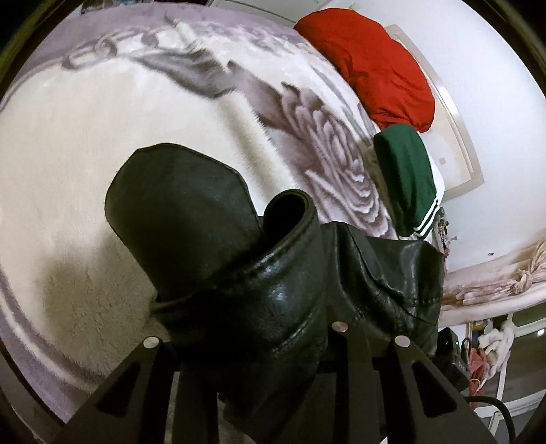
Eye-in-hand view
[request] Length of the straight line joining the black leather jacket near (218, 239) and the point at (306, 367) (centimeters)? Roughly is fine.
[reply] 6 centimetres
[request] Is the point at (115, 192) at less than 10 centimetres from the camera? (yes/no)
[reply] yes
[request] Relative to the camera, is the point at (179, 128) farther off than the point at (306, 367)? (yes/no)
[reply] yes
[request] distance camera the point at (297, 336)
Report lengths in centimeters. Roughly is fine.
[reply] 7 centimetres
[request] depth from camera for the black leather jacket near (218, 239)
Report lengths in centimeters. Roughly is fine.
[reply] 7 centimetres
